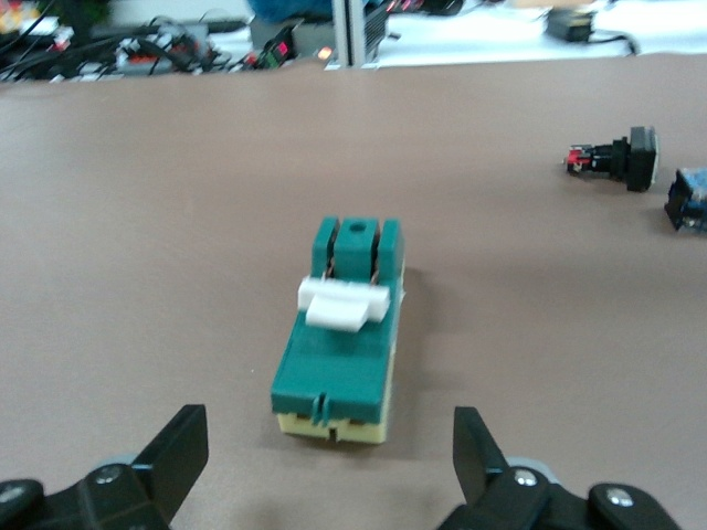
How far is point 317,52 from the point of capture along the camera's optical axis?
2.447 ft

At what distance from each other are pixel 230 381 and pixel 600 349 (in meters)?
0.18

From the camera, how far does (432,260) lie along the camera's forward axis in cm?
27.0

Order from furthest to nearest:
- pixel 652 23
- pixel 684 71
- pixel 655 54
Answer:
pixel 652 23 → pixel 655 54 → pixel 684 71

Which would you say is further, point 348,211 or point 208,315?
point 348,211

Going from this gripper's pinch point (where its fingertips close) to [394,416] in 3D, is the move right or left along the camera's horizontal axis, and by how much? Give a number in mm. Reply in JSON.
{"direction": "right", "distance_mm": 27}

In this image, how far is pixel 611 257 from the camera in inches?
10.29

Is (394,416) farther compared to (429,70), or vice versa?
(429,70)

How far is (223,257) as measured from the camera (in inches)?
11.24

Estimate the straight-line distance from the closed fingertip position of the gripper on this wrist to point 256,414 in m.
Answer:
0.04

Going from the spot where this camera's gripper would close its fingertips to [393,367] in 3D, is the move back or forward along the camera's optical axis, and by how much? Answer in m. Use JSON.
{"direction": "forward", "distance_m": 0.041}

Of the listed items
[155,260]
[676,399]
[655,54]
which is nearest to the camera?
[676,399]

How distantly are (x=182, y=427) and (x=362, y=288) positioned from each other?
88mm

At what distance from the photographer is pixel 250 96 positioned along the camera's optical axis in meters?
0.58

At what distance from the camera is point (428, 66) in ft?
2.11

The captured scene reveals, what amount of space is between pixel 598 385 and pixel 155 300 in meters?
0.24

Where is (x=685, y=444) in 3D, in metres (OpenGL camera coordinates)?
(0.129, -0.069, -0.167)

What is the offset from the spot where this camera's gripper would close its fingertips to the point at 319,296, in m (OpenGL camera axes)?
(-0.005, 0.051, -0.017)

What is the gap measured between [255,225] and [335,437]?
0.18 metres

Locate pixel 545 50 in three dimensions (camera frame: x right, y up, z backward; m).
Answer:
(0.319, 0.373, -0.720)

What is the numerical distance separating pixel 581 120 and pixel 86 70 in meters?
0.85

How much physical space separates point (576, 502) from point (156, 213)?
13.09 inches

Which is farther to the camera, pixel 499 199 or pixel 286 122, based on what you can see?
pixel 286 122

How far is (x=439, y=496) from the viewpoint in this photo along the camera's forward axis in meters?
0.16

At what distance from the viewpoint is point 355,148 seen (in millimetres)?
418

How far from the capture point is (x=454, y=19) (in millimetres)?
1005

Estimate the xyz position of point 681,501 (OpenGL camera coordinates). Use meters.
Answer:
(0.115, -0.082, -0.151)
